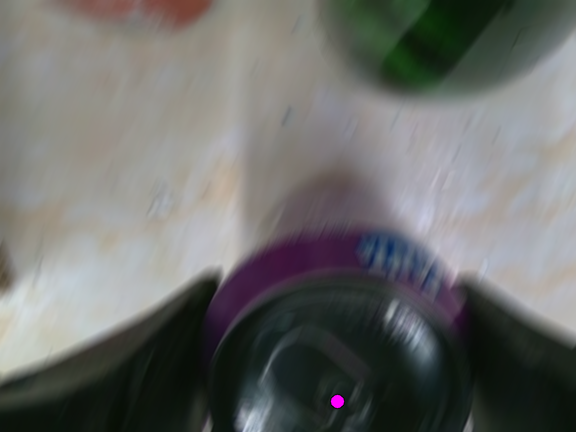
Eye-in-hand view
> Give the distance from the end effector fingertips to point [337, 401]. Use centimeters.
4.9 centimeters.
